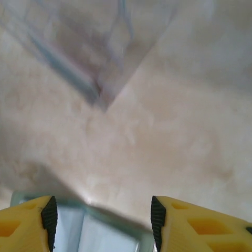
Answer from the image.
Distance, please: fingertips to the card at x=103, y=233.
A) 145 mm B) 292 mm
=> A
